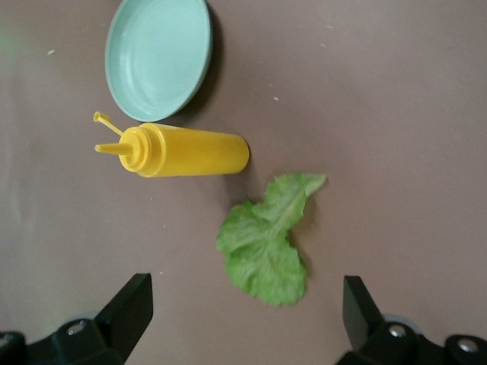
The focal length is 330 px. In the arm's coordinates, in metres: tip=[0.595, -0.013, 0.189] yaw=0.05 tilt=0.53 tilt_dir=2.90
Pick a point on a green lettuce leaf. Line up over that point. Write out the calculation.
Green lettuce leaf: at (263, 265)
Where the gripper would land: (352, 225)
Gap right in the picture ≈ -0.101 m
Gap up in the picture ≈ -0.051 m
Picture right, in the arm's axes = (cos(yaw), sin(yaw)) = (cos(0.05), sin(0.05)) = (0.999, 0.050)
Picture up, in the arm's axes = (-sin(yaw), cos(yaw)) = (-0.050, 0.999)
Move = gap right × picture right + gap up × picture up = -0.101 × (0.999, 0.050) + (-0.051) × (-0.050, 0.999) = (-0.098, -0.056) m
Target = tip + move = (0.595, -0.013) + (-0.098, -0.056) = (0.497, -0.069) m
Length of the move = √((-0.098)² + (-0.056)²) = 0.113 m
Lined up before moving (within 0.02 m)? 0.113 ≥ 0.02, so no
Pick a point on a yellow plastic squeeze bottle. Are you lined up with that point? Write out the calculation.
Yellow plastic squeeze bottle: at (153, 149)
Where the gripper would land: (352, 225)
Gap right in the picture ≈ -0.124 m
Gap up in the picture ≈ 0.075 m
Picture right, in the arm's axes = (cos(yaw), sin(yaw)) = (cos(0.05), sin(0.05)) = (0.999, 0.050)
Picture up, in the arm's axes = (-sin(yaw), cos(yaw)) = (-0.050, 0.999)
Move = gap right × picture right + gap up × picture up = -0.124 × (0.999, 0.050) + 0.075 × (-0.050, 0.999) = (-0.128, 0.069) m
Target = tip + move = (0.595, -0.013) + (-0.128, 0.069) = (0.467, 0.056) m
Length of the move = √((-0.128)² + 0.069²) = 0.145 m
Lined up (within 0.02 m)? 0.145 ≥ 0.02, so no
